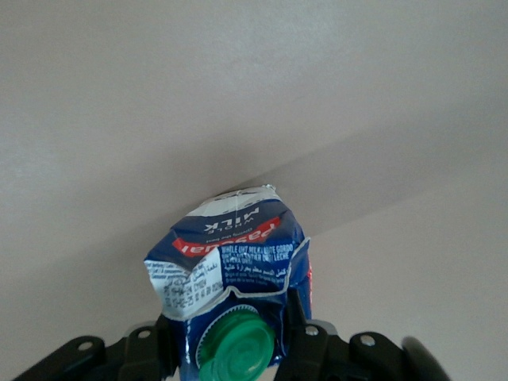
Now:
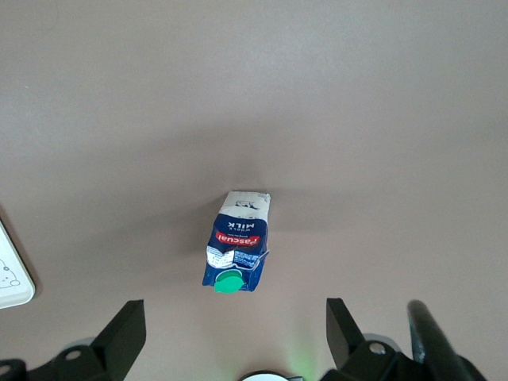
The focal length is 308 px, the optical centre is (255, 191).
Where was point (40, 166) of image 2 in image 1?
out of view
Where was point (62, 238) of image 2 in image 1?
out of view
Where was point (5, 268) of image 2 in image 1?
out of view
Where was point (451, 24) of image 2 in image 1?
out of view
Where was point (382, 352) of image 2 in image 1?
on the gripper
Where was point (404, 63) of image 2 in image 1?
out of view
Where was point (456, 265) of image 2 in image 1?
out of view
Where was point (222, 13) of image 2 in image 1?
out of view
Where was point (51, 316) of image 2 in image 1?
out of view
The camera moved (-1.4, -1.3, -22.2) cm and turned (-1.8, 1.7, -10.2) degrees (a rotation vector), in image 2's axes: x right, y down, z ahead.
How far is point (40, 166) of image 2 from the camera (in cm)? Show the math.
Same point in image 1: out of view, so can't triangulate
Depth by eye ≈ 52.1 cm
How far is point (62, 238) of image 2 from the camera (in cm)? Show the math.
Same point in image 1: out of view, so can't triangulate
Depth by eye ≈ 56.5 cm
